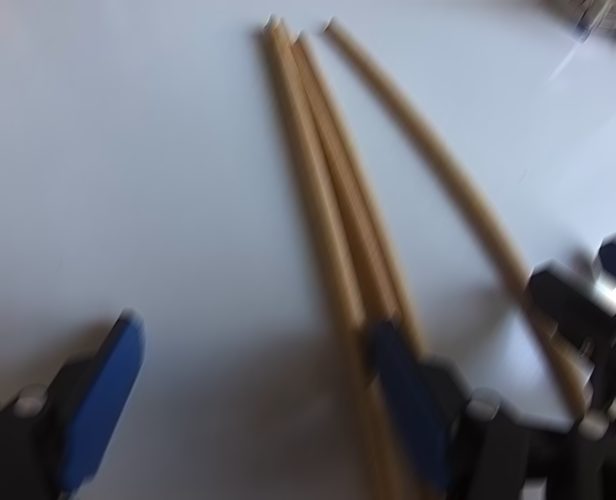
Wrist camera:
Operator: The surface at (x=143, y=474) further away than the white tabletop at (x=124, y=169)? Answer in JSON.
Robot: {"result": false}
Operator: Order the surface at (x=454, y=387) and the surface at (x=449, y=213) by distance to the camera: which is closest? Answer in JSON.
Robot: {"result": "surface at (x=454, y=387)"}
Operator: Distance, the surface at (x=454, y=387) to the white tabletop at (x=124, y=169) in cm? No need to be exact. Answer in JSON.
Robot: {"result_cm": 13}
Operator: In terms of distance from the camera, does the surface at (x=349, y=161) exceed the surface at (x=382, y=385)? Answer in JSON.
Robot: {"result": true}
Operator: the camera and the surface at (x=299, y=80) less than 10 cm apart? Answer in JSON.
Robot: {"result": false}
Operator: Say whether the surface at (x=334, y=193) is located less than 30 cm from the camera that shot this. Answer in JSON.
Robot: {"result": true}
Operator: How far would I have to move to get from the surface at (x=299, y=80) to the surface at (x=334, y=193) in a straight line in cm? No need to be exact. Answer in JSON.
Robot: {"result_cm": 5}
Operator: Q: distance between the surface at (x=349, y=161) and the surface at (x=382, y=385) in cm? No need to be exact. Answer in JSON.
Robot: {"result_cm": 8}
